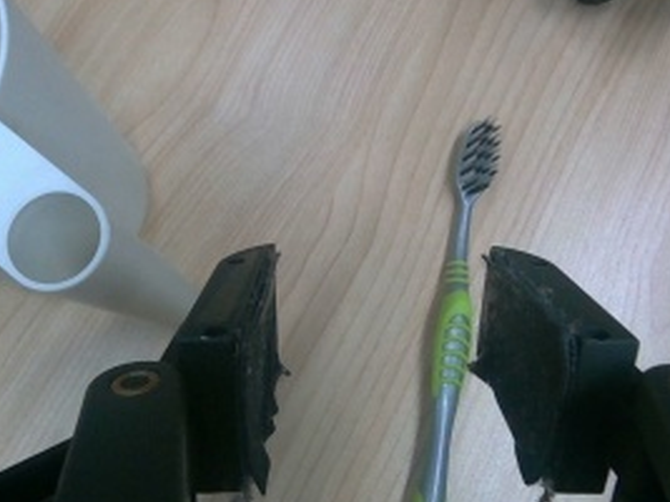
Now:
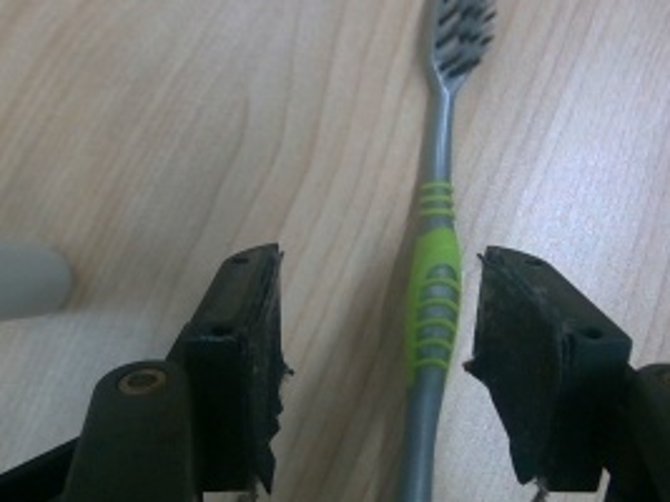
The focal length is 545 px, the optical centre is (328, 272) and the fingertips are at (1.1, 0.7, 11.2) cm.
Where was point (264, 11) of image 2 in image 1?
[348, 144]
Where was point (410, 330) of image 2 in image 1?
[436, 359]
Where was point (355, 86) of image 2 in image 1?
[405, 195]
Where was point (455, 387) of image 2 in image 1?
[467, 400]
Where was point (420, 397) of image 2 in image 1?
[440, 408]
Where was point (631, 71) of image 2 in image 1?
[592, 197]
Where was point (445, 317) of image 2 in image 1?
[460, 350]
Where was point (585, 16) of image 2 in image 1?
[561, 161]
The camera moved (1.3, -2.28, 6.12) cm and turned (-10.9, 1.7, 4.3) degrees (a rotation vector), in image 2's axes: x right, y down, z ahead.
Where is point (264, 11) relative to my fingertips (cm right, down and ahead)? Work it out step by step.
Match in image 1: (348, 144)
Lens distortion: small
Corrected for the turn = (348, 144) rotated by (10.9, -1.7, -4.3) degrees = (318, 28)
Parallax in x = 318 − 264 = 54 px
Pixels from centre = 318 − 328 = -10 px
Depth = (focal length × move right − pixels from centre × move ahead) ÷ parallax = (545 × 1.3 − (-10) × 6.12) ÷ 54 = (708.5 − (-61.2)) ÷ 54 = 769.7 ÷ 54 = 14.3 cm
Right of the camera = (x − centre x) × depth ÷ focal length = (264 − 328) × 14.3 ÷ 545 = -1.7 cm
Down from the camera = (y − centre y) × depth ÷ focal length = (11 − 272) × 14.3 ÷ 545 = -6.8 cm
From the fingertips = (right, down, depth) − fingertips = (-1.7, -6.8, 14.3) − (1.1, 0.7, 11.2) = (-2.8, -7.5, 3.1) cm
Between the fingers? no
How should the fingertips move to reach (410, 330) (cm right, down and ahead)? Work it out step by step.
Match in image 1: (436, 359)
Lens distortion: small
Corrected for the turn = (436, 359) rotated by (10.9, -1.7, -4.3) degrees = (420, 247)
Parallax in y = 247 − 330 = -83 px
Pixels from centre = 247 − 272 = -25 px
Depth = (focal length × move down − pixels from centre × move ahead) ÷ parallax = (545 × (-2.28) − (-25) × 6.12) ÷ (-83) = (-1242.6 − (-153)) ÷ (-83) = -1089.6 ÷ (-83) = 13.1 cm
Right of the camera = (x − centre x) × depth ÷ focal length = (410 − 328) × 13.1 ÷ 545 = 2.0 cm
Down from the camera = (y − centre y) × depth ÷ focal length = (330 − 272) × 13.1 ÷ 545 = 1.4 cm
From the fingertips = (right, down, depth) − fingertips = (2.0, 1.4, 13.1) − (1.1, 0.7, 11.2) = (0.9, 0.7, 1.9) cm
Between the fingers? no
